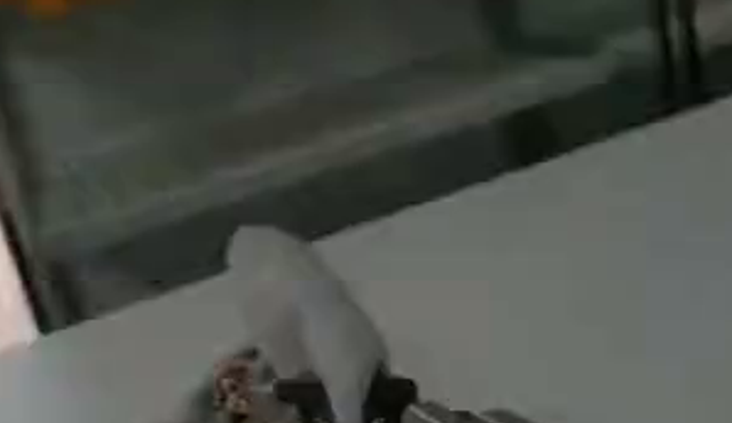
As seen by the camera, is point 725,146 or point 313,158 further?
point 313,158

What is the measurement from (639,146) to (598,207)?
132 mm

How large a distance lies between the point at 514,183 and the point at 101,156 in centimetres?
95.3

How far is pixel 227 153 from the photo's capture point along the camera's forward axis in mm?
1224

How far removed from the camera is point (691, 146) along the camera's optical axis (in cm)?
63.0

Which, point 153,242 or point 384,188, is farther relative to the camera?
point 384,188

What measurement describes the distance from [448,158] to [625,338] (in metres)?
1.23

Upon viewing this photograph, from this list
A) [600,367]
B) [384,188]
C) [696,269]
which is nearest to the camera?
[600,367]

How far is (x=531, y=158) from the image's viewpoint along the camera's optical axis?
1629 mm

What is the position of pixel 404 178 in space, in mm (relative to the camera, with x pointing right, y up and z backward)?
(69, 65, -1576)

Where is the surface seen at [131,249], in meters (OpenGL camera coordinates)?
(-0.421, -0.068, -1.422)

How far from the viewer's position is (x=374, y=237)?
0.59 metres

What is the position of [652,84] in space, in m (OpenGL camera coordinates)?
(0.432, 0.194, -1.271)

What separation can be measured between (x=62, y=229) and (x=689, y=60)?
924 millimetres

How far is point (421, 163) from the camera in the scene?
157.9cm

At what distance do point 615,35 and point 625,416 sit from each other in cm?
108.1

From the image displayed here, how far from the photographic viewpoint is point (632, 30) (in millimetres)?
1275

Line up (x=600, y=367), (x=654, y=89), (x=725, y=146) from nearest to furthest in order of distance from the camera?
(x=600, y=367)
(x=725, y=146)
(x=654, y=89)

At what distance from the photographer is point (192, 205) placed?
1.08 metres

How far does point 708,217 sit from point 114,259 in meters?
1.13

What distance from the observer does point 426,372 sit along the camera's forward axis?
0.40 metres

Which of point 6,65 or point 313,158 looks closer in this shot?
point 313,158

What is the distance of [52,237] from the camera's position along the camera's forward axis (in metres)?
1.02
